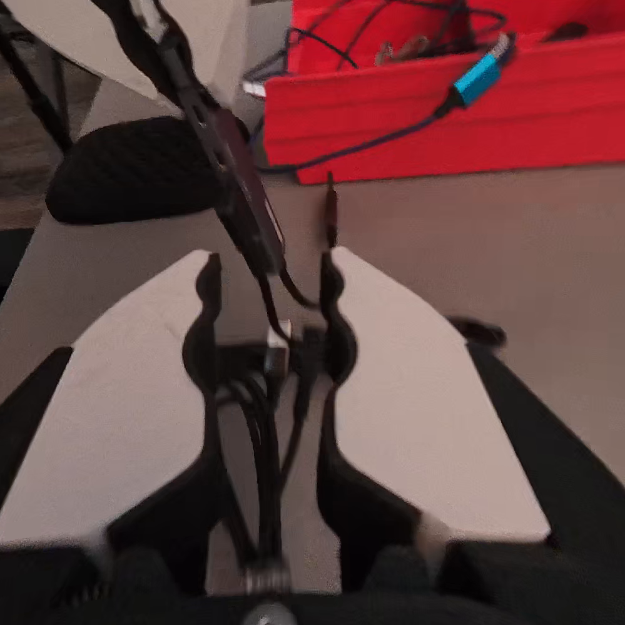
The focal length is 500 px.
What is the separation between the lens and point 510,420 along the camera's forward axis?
82mm

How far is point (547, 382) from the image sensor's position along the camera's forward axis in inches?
11.32

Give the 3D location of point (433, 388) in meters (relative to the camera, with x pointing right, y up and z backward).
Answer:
(0.020, -0.012, -0.087)

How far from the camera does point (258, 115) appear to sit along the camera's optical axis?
1.547ft

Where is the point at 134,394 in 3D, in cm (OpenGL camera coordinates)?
(-3.0, -1.3, -8.3)

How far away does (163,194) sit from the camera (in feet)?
1.319

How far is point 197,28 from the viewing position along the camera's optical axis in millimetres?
127

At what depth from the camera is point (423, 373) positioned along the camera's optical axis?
0.090 m

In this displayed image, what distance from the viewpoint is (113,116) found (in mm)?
516

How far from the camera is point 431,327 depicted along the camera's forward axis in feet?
0.331

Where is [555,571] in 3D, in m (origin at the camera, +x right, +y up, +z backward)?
(0.028, -0.030, -0.063)

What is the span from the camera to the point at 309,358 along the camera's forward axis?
30.2cm
